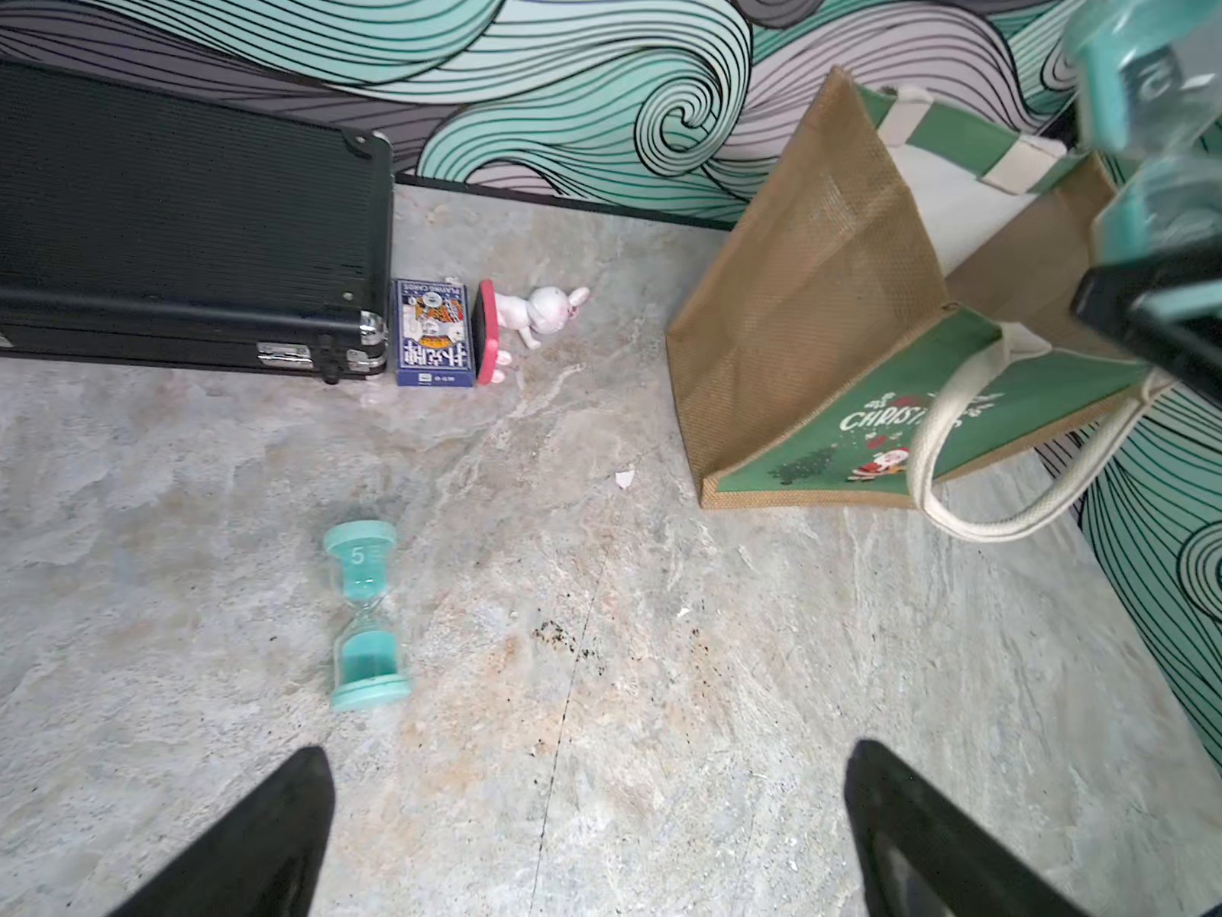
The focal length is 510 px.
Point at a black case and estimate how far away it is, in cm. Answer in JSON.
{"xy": [106, 221], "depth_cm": 32.8}
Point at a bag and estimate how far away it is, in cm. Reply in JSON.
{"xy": [860, 377], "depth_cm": 30.5}
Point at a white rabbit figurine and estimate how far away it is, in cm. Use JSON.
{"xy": [539, 313], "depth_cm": 43.9}
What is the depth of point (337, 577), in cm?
33.8
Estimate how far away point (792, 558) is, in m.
0.45
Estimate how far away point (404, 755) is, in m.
0.31
